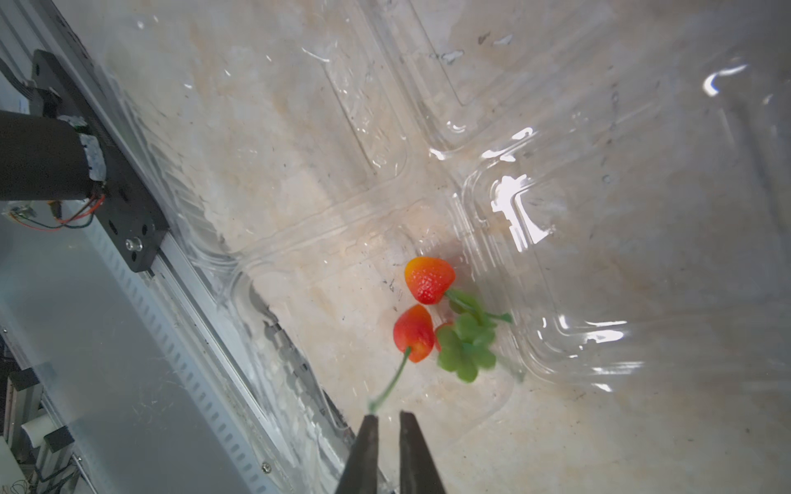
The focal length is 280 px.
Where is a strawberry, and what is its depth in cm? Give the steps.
Pixel: (429, 273)
Edges: (407, 263), (445, 290)
Span in the image = √((445 − 407)² + (290 − 263)²) = 47 px
True span ≈ 2.2 cm
Depth = focal length × true span / span in the image = 280 × 2.2 / 47 = 13.1 cm
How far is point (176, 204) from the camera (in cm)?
22.6
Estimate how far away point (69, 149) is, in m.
0.215
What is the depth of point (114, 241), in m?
0.251
